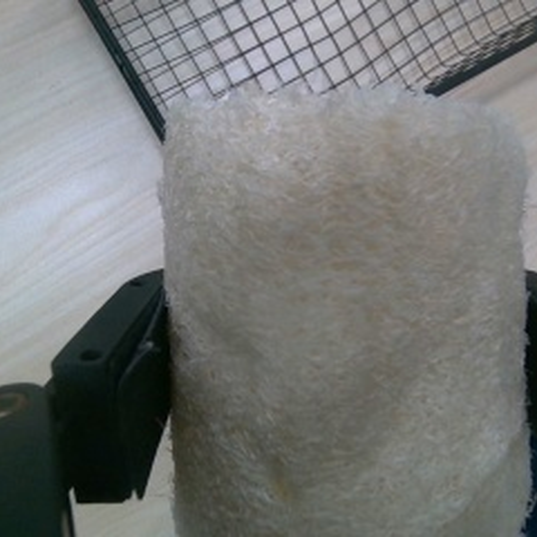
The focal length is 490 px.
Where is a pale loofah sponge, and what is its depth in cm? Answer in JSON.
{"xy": [343, 195], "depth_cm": 6.5}
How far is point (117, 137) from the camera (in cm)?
25.7
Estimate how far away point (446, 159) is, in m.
0.067
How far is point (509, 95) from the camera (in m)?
0.300
